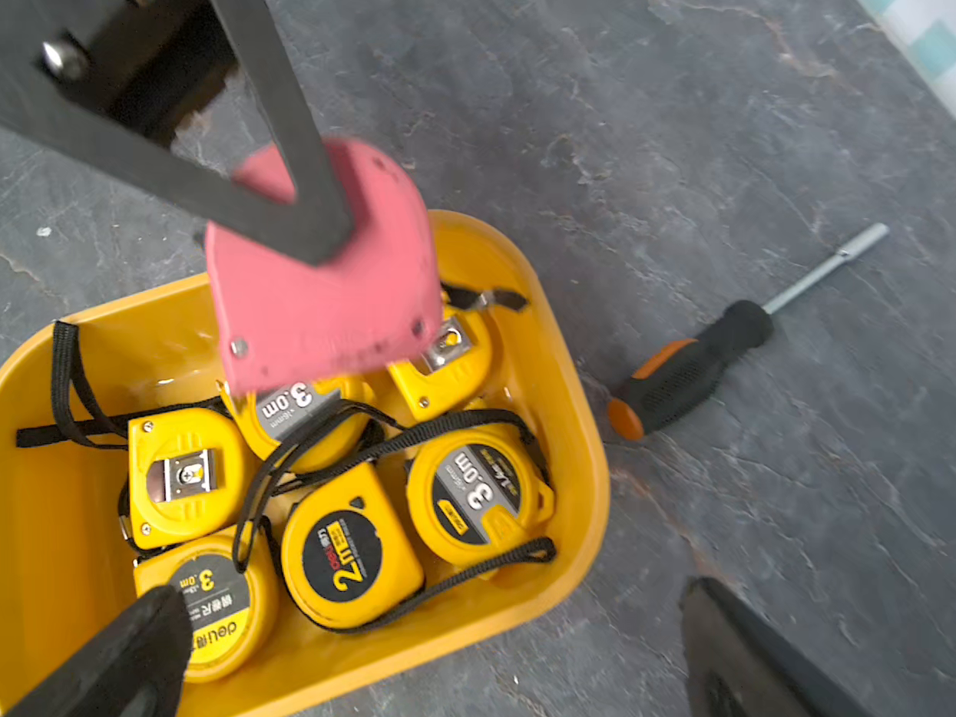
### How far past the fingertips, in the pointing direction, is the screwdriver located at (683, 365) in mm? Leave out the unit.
158

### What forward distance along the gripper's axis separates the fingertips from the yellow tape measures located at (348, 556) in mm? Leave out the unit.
99

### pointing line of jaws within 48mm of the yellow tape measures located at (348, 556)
no

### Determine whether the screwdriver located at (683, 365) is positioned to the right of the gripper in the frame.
yes

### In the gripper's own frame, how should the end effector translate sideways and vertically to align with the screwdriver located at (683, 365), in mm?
123 right and 39 down

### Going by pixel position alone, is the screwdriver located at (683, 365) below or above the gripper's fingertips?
above

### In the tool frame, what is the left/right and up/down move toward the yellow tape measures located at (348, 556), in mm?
37 left and 96 down

